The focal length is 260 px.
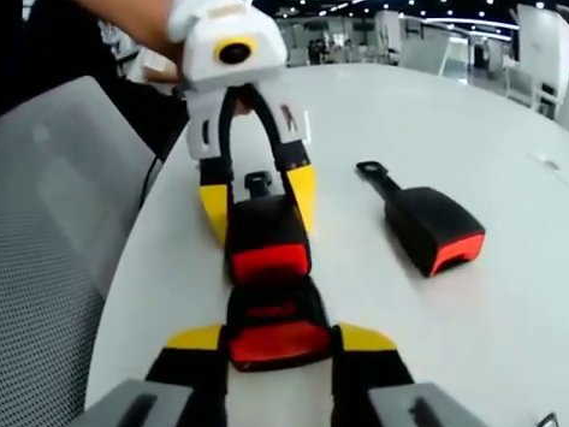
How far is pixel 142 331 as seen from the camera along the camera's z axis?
0.438 feet

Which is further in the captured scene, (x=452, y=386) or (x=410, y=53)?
(x=410, y=53)

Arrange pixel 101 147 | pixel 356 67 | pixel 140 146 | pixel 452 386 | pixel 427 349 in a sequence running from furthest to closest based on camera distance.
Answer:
pixel 356 67 → pixel 140 146 → pixel 101 147 → pixel 427 349 → pixel 452 386

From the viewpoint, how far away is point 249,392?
103mm

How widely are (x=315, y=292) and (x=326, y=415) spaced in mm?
63

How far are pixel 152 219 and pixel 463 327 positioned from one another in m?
0.277

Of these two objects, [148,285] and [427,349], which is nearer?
[427,349]

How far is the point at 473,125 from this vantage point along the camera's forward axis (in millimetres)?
375

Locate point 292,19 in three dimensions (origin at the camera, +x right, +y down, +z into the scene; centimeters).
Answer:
(26.8, -475.9, 493.9)

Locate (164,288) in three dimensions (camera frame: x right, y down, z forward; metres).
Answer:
(-0.086, 0.053, 0.162)

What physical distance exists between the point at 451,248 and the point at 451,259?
12 mm

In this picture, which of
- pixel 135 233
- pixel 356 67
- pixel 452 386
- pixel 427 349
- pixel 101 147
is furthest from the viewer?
pixel 356 67

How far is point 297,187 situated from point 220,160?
60mm

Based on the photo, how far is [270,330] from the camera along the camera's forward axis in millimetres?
102

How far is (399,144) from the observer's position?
12.23 inches

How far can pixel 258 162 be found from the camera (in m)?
0.304

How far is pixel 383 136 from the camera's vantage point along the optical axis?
0.337 m

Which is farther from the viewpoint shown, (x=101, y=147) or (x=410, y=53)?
(x=410, y=53)

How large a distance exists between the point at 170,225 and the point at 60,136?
0.172 m

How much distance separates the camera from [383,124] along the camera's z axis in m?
0.379

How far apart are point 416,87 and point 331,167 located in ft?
2.208

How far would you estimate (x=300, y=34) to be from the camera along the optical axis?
5.067 meters

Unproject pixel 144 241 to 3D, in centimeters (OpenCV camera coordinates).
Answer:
(-12.8, 2.5, 20.9)
